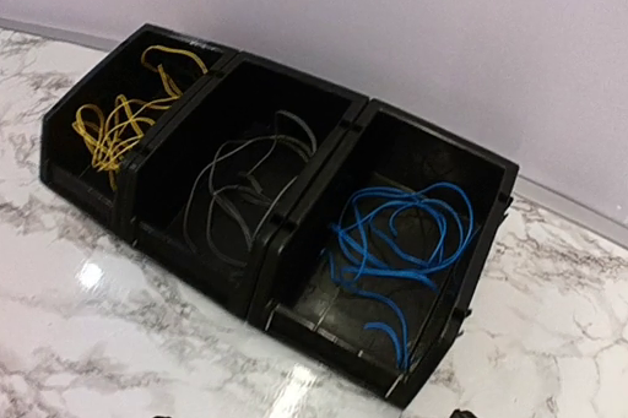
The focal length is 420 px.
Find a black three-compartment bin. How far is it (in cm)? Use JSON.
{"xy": [233, 193], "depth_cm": 35.4}
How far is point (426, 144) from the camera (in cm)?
30.0
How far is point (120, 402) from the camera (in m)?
0.277
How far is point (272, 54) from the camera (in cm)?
40.2
